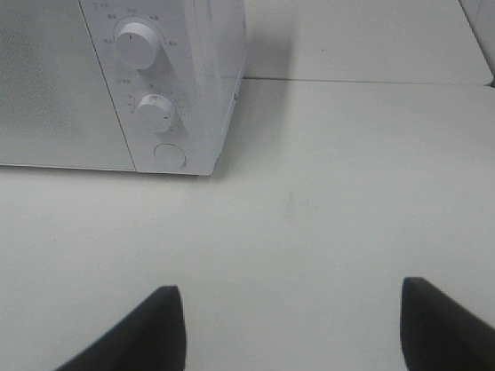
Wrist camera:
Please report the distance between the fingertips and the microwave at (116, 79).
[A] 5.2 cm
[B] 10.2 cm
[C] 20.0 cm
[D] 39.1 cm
[D] 39.1 cm
